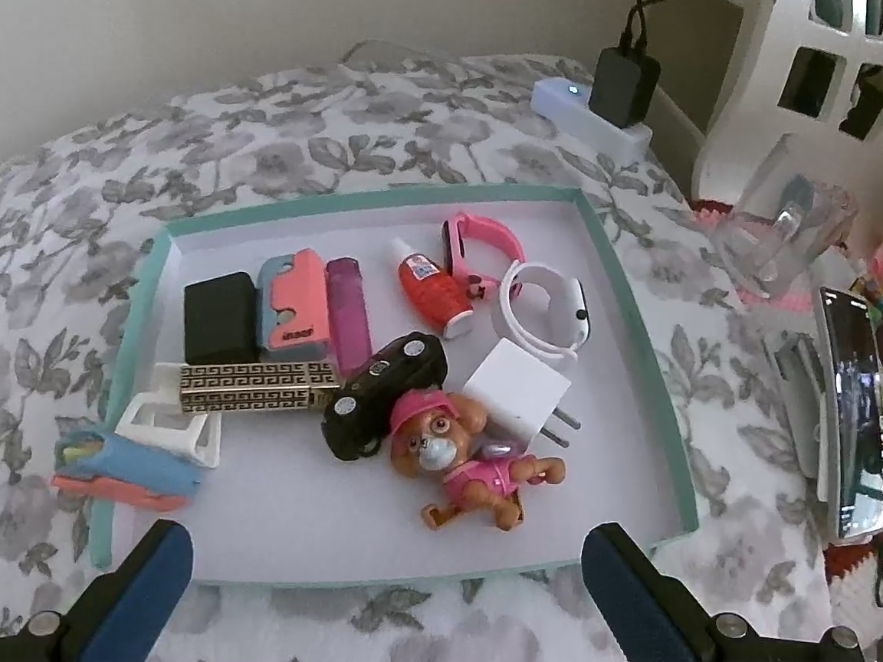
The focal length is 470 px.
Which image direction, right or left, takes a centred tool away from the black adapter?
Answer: Left.
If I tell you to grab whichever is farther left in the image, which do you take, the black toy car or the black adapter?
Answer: The black toy car.
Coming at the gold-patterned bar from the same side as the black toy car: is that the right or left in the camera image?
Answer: Right.
